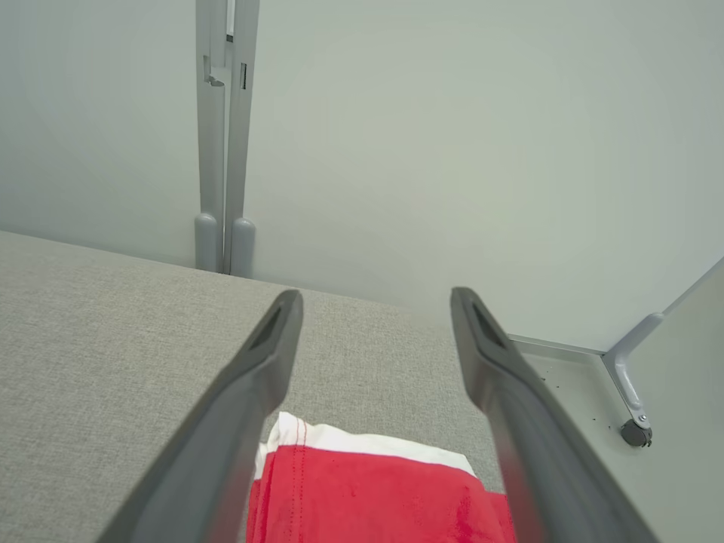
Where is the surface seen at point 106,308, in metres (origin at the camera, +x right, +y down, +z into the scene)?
(-0.231, 0.033, 0.331)

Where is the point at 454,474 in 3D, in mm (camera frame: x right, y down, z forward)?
(62, 136, 248)

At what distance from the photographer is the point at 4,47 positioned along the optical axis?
1.597 feet

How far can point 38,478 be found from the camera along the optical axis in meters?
0.22

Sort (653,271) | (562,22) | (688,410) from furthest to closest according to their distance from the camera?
(688,410) → (653,271) → (562,22)

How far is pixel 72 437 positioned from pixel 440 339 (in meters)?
0.35

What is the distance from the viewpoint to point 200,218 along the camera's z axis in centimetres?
66.8

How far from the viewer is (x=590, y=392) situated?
948 millimetres

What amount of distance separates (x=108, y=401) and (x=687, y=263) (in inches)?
40.91

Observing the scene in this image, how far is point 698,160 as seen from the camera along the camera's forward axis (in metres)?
0.64

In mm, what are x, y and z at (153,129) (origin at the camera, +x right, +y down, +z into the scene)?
(-325, -222, 570)

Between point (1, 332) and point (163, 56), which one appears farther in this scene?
point (163, 56)

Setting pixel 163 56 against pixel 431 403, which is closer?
pixel 431 403

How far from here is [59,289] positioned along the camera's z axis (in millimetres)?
333

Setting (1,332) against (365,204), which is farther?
(365,204)

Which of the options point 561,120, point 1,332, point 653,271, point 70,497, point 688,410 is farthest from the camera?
point 688,410

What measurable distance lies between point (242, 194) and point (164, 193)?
0.13 m

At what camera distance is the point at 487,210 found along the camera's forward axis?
690 millimetres

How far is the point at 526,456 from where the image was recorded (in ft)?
0.20

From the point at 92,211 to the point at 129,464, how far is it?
1.915 feet

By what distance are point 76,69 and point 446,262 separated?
27.23 inches

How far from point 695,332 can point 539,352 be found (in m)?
0.64

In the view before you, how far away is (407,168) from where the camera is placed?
632 millimetres
